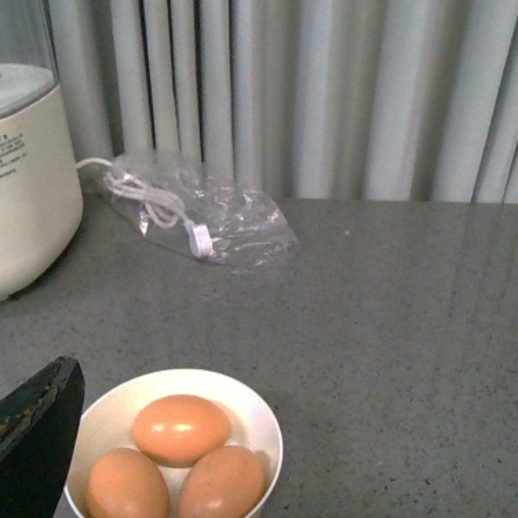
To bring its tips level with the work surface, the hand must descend 21.8 cm.
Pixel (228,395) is 3.9 cm above the work surface.
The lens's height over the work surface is 28.8 cm.
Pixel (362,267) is 0.0 cm above the work surface.
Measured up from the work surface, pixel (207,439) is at 3.5 cm.
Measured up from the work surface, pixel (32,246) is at 5.5 cm.
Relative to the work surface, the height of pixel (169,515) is 1.8 cm.
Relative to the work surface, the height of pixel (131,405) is 3.7 cm.
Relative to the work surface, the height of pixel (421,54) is 17.5 cm.
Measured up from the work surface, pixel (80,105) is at 11.4 cm.
